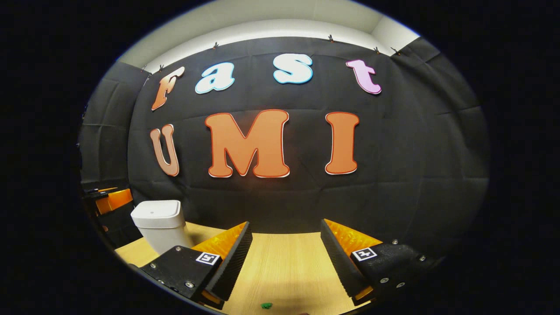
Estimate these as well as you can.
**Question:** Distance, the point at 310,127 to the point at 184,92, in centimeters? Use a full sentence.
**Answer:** The estimated distance from the point at 184,92 to the point at 310,127 is 74.2 cm.

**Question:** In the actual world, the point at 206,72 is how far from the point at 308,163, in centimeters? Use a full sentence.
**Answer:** The straight-line distance between the point at 206,72 and the point at 308,163 is 80.6 cm.

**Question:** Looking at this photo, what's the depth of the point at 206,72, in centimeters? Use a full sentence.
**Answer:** The point at 206,72 sits 54.0 cm from the camera.

